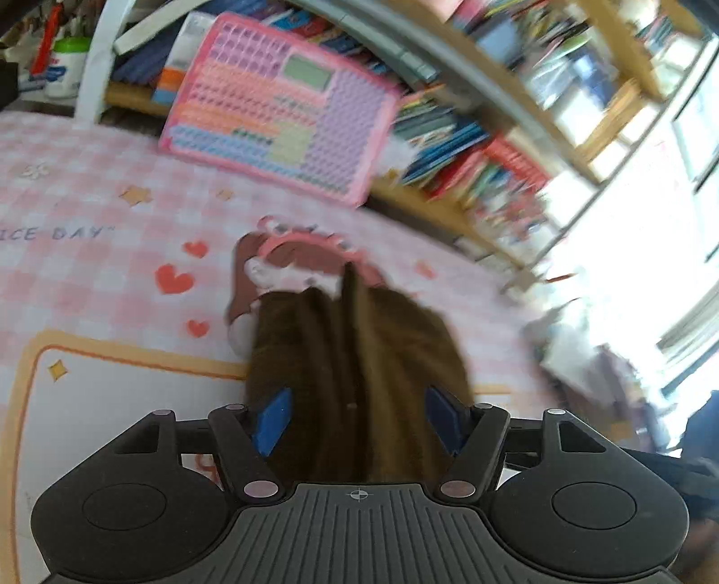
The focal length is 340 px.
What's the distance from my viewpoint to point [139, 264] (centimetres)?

~23.5 centimetres

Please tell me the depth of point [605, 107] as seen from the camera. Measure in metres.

~0.428 metres

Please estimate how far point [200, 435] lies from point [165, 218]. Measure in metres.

~0.281 metres

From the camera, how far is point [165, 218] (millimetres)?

~284 millimetres

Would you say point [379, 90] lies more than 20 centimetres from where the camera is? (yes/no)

Yes

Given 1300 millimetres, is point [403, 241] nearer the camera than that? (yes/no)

Yes

